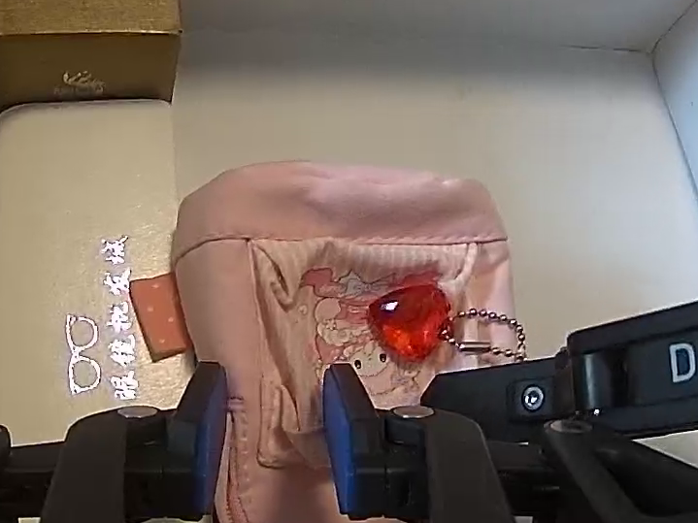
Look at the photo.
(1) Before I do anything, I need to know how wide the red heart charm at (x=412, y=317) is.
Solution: The red heart charm at (x=412, y=317): about 21 millimetres.
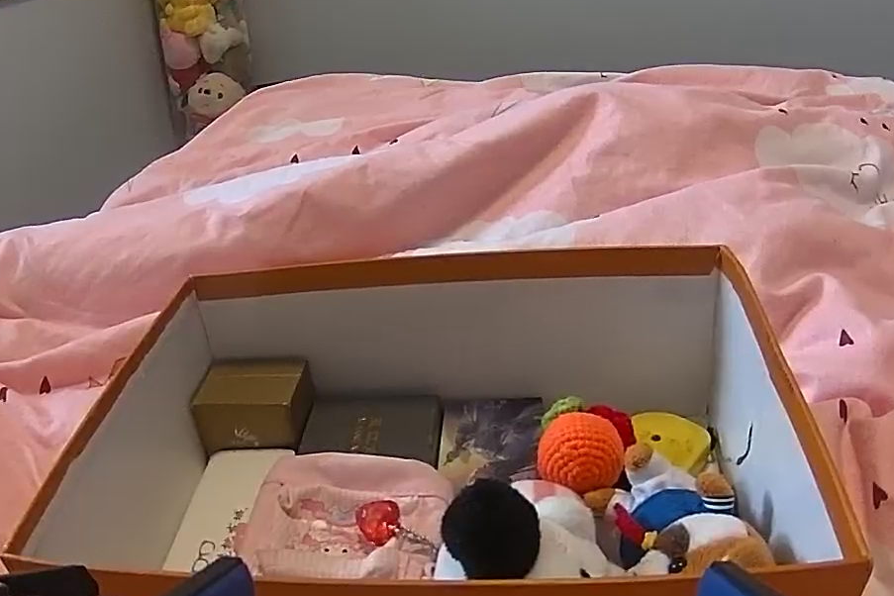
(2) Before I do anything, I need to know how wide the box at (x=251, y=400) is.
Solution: The box at (x=251, y=400): about 69 millimetres.
